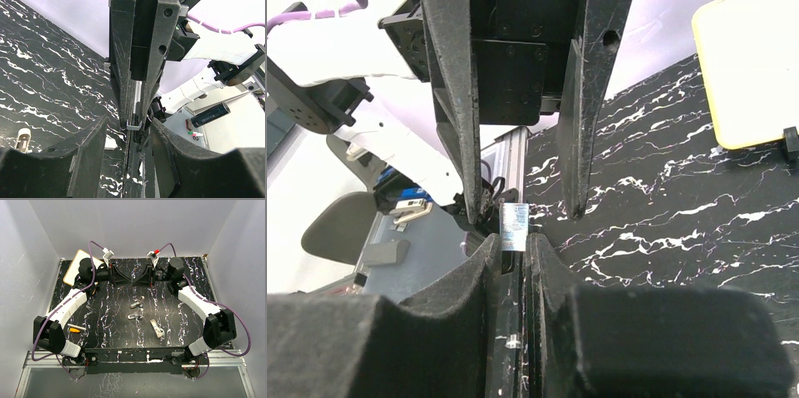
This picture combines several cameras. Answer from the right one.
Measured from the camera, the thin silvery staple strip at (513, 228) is 15 centimetres away.
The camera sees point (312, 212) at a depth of 222 centimetres.
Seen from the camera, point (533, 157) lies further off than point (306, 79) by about 39 centimetres.
